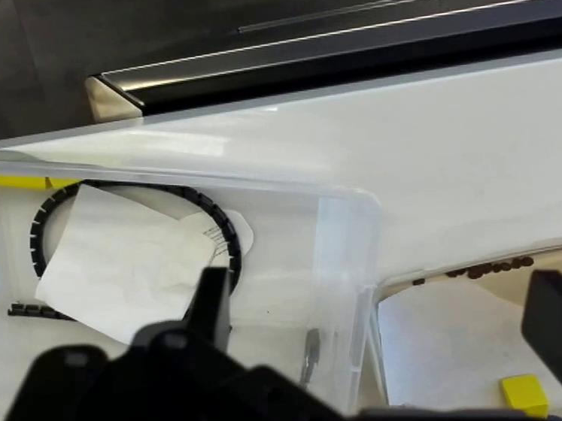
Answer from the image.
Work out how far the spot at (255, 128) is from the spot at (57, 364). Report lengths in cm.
About 35.1 cm.
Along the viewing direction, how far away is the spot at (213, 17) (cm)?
About 122.8 cm.
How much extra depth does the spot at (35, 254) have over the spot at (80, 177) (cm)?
About 6.6 cm.
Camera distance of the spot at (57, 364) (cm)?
About 10.3 cm.
